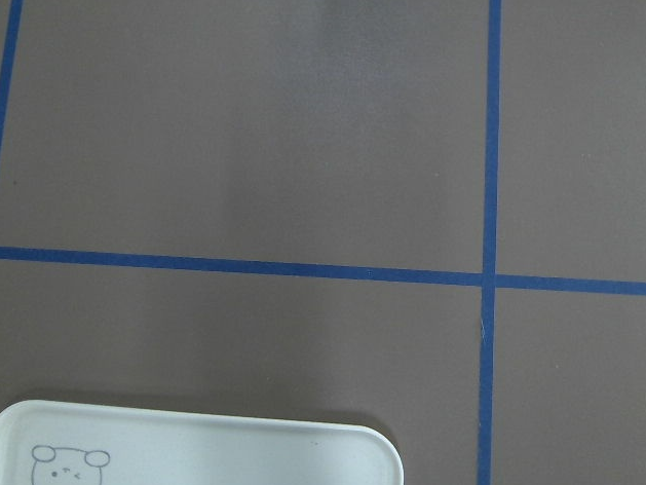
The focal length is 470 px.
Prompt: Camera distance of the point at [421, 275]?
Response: Estimated at 37.4 cm.

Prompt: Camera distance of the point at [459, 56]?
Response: Estimated at 39.0 cm.

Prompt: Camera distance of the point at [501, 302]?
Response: Estimated at 37.1 cm.

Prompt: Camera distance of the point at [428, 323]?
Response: Estimated at 37.0 cm.

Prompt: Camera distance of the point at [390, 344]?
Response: Estimated at 36.9 cm.

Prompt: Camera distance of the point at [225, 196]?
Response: Estimated at 38.2 cm.

